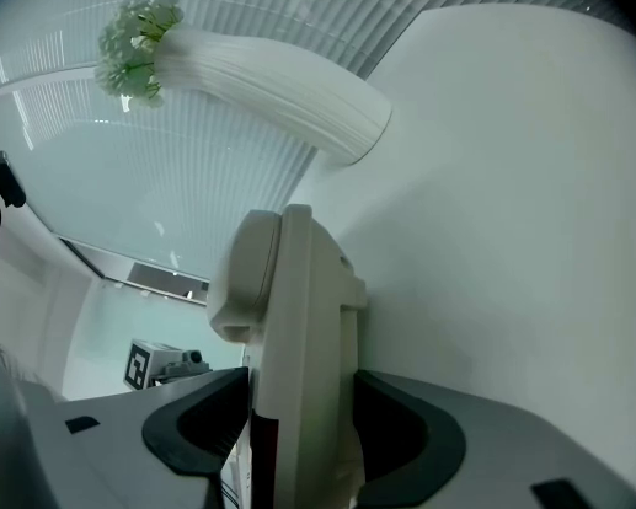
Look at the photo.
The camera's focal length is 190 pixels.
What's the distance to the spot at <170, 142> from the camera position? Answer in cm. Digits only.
36.2
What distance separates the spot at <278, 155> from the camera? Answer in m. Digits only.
0.426
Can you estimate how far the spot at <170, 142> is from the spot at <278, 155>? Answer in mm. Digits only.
289
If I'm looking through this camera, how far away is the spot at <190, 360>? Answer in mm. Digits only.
193
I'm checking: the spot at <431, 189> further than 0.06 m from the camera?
Yes
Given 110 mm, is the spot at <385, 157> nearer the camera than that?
No
